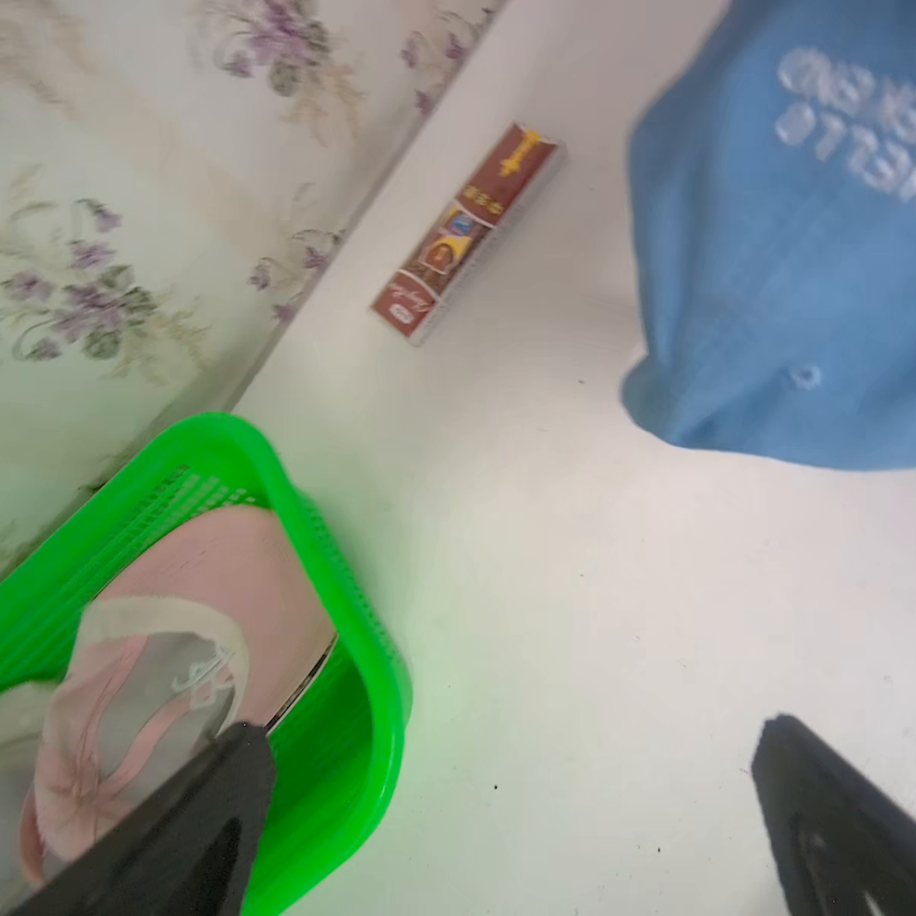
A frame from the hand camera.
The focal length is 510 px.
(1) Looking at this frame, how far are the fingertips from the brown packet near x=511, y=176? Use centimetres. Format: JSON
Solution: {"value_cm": 40.5}
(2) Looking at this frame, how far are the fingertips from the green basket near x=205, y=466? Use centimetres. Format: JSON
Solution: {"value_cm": 34.6}
